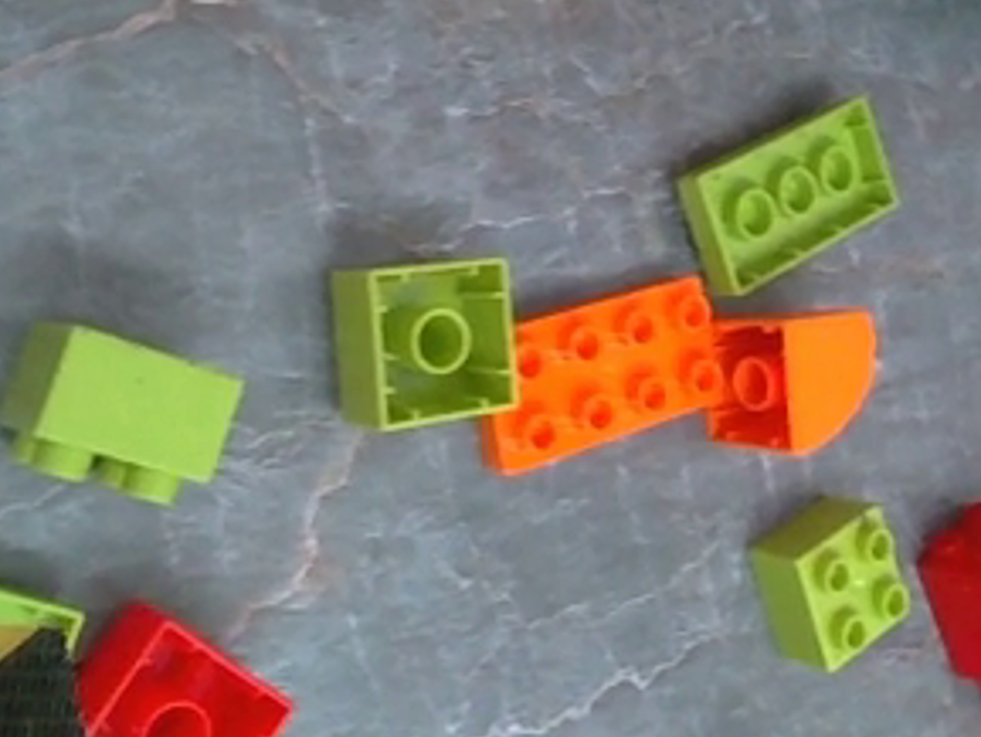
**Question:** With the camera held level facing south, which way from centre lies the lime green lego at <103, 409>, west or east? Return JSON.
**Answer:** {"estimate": "east"}

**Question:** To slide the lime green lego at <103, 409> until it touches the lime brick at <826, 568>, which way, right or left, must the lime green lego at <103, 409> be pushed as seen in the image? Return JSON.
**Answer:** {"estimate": "right"}

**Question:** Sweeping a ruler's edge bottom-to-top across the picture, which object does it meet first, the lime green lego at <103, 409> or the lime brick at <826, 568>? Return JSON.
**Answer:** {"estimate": "the lime brick"}

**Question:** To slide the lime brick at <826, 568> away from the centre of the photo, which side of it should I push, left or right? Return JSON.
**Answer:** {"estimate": "left"}

